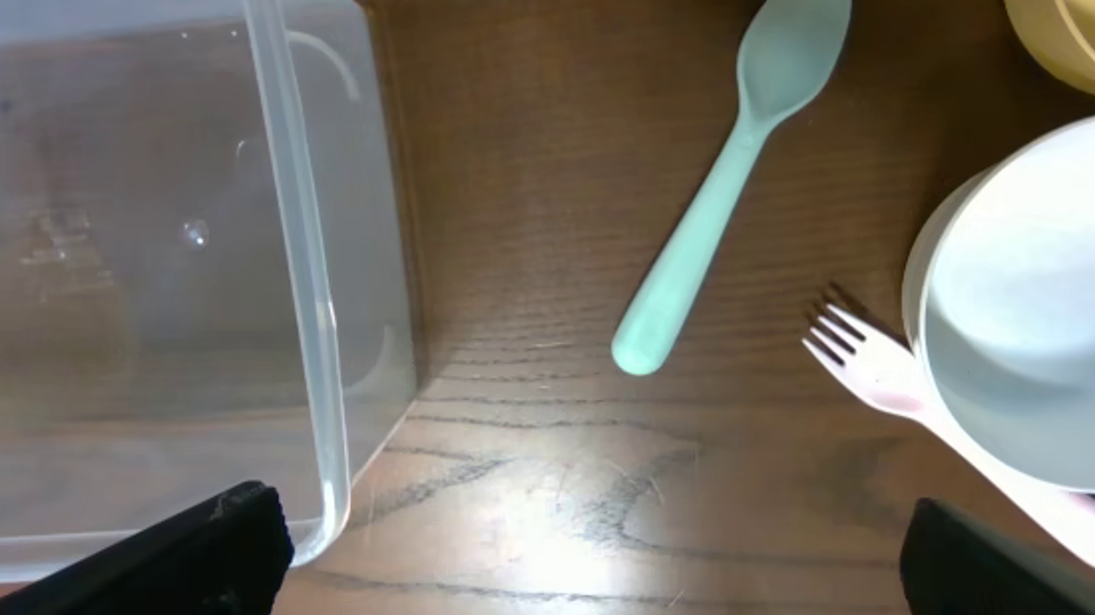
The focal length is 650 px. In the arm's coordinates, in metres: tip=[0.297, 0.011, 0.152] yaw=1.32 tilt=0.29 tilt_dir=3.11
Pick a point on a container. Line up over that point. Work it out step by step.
Container: at (186, 359)
Spot straight below the gripper: (614, 336)
Offset right in the image ~ -0.183 m
Offset up in the image ~ -0.015 m
Image right, in the arm's axes = (cos(yaw), sin(yaw)) = (cos(1.32), sin(1.32)) = (0.248, 0.969)
Image up, in the arm's axes = (-sin(yaw), cos(yaw)) = (-0.969, 0.248)
Move = offset right * image right + offset up * image up = -0.183 * (0.248, 0.969) + (-0.015) * (-0.969, 0.248) = (-0.031, -0.181) m
New position = tip + move = (0.297, 0.011) + (-0.031, -0.181) = (0.266, -0.170) m
Length of the move = sqrt((-0.031)**2 + (-0.181)**2) = 0.184 m
Lined up already (within 0.02 m)? 0.184 >= 0.02, so no
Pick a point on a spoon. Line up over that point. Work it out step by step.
Spoon: at (793, 42)
Spot straight below the gripper: (614, 336)
Offset right in the image ~ 0.062 m
Offset up in the image ~ 0.109 m
Image right, in the arm's axes = (cos(yaw), sin(yaw)) = (cos(1.32), sin(1.32)) = (0.248, 0.969)
Image up, in the arm's axes = (-sin(yaw), cos(yaw)) = (-0.969, 0.248)
Move = offset right * image right + offset up * image up = 0.062 * (0.248, 0.969) + 0.109 * (-0.969, 0.248) = (-0.090, 0.087) m
New position = tip + move = (0.297, 0.011) + (-0.090, 0.087) = (0.207, 0.098) m
Length of the move = sqrt((-0.090)**2 + 0.087**2) = 0.125 m
Lined up already (within 0.02 m)? 0.125 >= 0.02, so no
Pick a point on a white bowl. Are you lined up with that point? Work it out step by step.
White bowl: at (1066, 289)
Spot straight below the gripper: (614, 336)
Offset right in the image ~ 0.170 m
Offset up in the image ~ 0.023 m
Image right, in the arm's axes = (cos(yaw), sin(yaw)) = (cos(1.32), sin(1.32)) = (0.248, 0.969)
Image up, in the arm's axes = (-sin(yaw), cos(yaw)) = (-0.969, 0.248)
Move = offset right * image right + offset up * image up = 0.170 * (0.248, 0.969) + 0.023 * (-0.969, 0.248) = (0.020, 0.170) m
New position = tip + move = (0.297, 0.011) + (0.020, 0.170) = (0.317, 0.181) m
Length of the move = sqrt(0.020**2 + 0.170**2) = 0.171 m
Lined up (within 0.02 m)? 0.171 >= 0.02, so no
